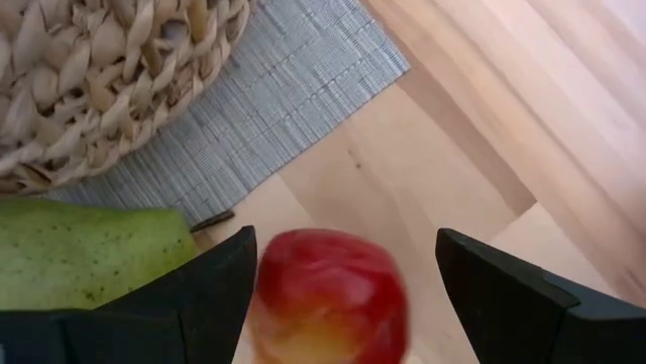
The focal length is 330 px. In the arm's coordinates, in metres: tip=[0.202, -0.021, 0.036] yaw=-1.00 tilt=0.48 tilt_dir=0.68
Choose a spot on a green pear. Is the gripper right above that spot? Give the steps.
Green pear: pixel (91, 253)
Going straight down, the gripper lands at: (350, 238)
Offset right in the image ≈ -0.093 m
Offset up in the image ≈ -0.006 m
Image right, in the arm's axes = (cos(yaw), sin(yaw)) = (cos(-1.00), sin(-1.00)) = (0.540, -0.841)
Image up, in the arm's axes = (-sin(yaw), cos(yaw)) = (0.841, 0.540)
Move = offset right × image right + offset up × image up = -0.093 × (0.540, -0.841) + (-0.006) × (0.841, 0.540) = (-0.055, 0.075) m
Goal = tip + move = (0.202, -0.021) + (-0.055, 0.075) = (0.147, 0.054) m
Distance to move = √((-0.055)² + 0.075²) = 0.093 m
Lined up (within 0.02 m)? 0.093 ≥ 0.02, so no
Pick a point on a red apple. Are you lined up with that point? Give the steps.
Red apple: pixel (331, 295)
Going straight down, the gripper lands at: (350, 238)
Offset right in the image ≈ -0.007 m
Offset up in the image ≈ -0.018 m
Image right, in the arm's axes = (cos(yaw), sin(yaw)) = (cos(-1.00), sin(-1.00)) = (0.540, -0.841)
Image up, in the arm's axes = (-sin(yaw), cos(yaw)) = (0.841, 0.540)
Move = offset right × image right + offset up × image up = -0.007 × (0.540, -0.841) + (-0.018) × (0.841, 0.540) = (-0.019, -0.004) m
Goal = tip + move = (0.202, -0.021) + (-0.019, -0.004) = (0.183, -0.025) m
Distance to move = √((-0.019)² + (-0.004)²) = 0.019 m
Lined up (within 0.02 m)? 0.019 < 0.02, so yes
